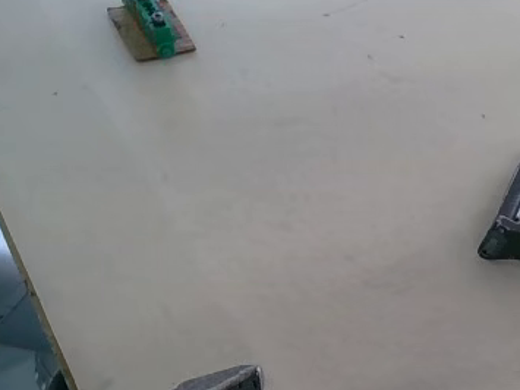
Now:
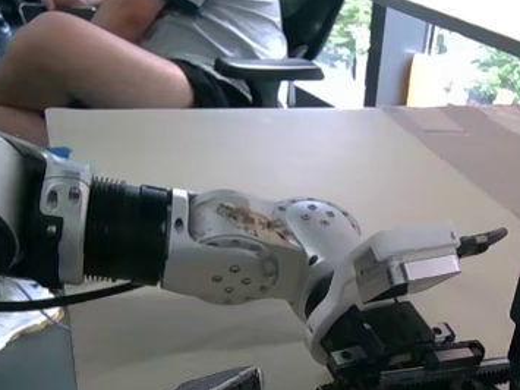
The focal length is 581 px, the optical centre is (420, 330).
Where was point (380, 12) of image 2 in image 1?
out of view
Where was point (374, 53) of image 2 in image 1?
out of view
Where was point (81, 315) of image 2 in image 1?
out of view
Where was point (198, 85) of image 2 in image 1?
out of view
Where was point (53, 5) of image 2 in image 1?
out of view
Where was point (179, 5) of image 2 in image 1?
out of view
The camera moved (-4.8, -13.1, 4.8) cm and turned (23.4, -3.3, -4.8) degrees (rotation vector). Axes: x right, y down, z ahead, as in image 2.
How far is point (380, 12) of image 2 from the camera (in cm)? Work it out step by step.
Match in image 1: out of view, so can't triangulate
Depth by eye ≈ 158.0 cm
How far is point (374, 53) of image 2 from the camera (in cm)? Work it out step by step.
Match in image 1: out of view, so can't triangulate
Depth by eye ≈ 164.7 cm
